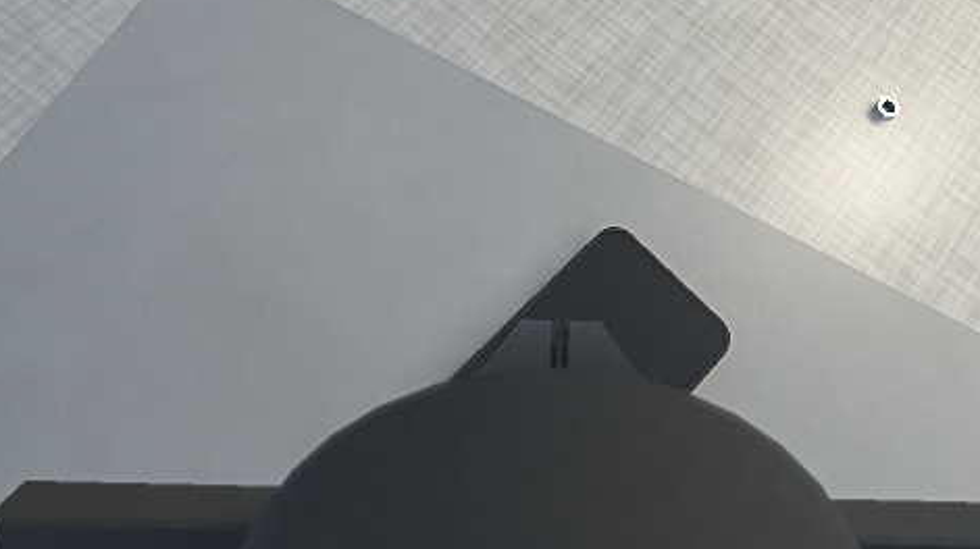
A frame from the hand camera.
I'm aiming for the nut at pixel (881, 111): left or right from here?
right
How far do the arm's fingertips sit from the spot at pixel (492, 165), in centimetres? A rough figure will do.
18 cm
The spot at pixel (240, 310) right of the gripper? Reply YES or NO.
NO
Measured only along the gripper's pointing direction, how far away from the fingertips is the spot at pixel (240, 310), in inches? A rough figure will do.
5 in
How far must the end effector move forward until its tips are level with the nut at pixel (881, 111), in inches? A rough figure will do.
8 in
